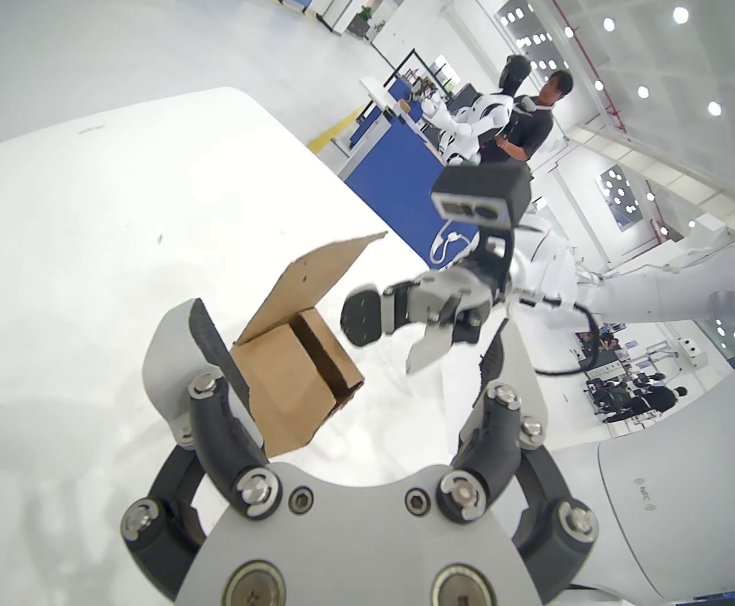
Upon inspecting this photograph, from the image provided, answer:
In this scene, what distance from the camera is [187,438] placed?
76 mm

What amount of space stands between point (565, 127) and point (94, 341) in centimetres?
879.9

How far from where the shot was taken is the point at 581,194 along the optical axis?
228.19 inches

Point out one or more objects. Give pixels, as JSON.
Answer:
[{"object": "carton", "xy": [293, 373]}]

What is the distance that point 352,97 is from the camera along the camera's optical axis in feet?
12.513

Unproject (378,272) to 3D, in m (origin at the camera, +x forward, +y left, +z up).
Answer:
(0.524, -0.041, 0.071)

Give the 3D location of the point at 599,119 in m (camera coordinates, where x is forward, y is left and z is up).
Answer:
(5.740, -5.509, 4.340)

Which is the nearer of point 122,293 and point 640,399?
point 122,293

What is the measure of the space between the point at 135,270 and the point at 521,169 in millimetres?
307

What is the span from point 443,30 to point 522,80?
496.3 centimetres

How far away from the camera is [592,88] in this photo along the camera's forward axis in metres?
5.402

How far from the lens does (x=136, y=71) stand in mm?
1312

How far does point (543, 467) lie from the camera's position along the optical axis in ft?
0.247

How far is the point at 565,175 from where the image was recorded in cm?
587.3

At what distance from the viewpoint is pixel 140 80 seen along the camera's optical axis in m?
1.307

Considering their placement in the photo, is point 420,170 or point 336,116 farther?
point 336,116

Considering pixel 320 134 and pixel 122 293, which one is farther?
pixel 320 134
